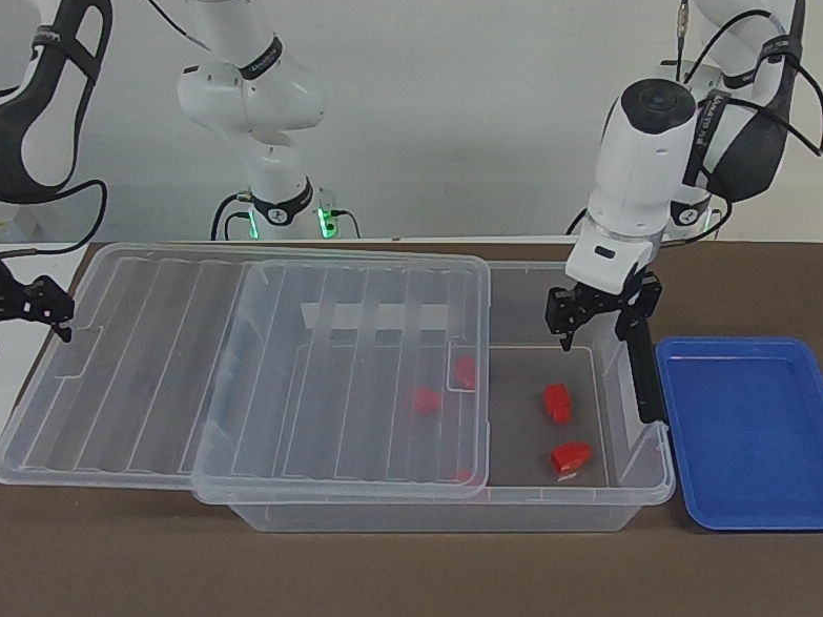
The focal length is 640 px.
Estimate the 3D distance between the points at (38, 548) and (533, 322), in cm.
81.1
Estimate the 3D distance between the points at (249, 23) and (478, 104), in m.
0.804
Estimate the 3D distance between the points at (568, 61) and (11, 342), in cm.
134.5
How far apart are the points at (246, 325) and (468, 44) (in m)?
1.017
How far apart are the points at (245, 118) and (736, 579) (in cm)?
106.4
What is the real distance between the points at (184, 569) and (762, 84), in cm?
92.2
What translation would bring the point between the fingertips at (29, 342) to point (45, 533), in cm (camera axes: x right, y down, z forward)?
-1.0, 26.4, 4.5
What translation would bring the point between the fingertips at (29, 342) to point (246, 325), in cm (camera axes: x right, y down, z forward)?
26.6, -2.6, 5.6
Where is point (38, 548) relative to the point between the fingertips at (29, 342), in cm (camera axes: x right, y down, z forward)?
-1.1, 28.1, 3.2
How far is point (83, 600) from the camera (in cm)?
84.3
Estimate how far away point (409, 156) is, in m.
1.821
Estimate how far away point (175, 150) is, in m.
1.766
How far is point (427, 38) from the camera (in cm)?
154.6
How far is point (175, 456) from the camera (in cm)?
76.8
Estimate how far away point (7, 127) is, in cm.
61.9
